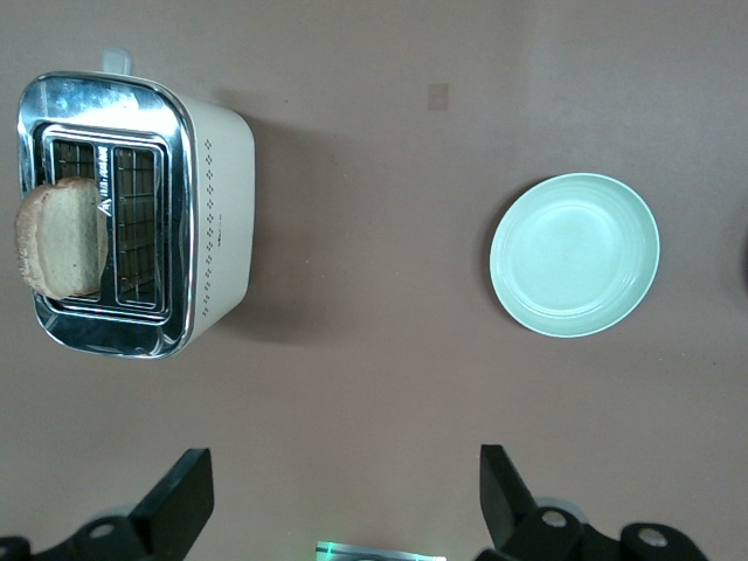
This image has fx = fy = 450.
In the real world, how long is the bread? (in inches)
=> 3.7
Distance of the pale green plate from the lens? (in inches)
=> 21.6
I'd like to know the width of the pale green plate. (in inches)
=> 7.8
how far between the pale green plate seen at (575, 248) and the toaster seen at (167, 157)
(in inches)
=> 17.9
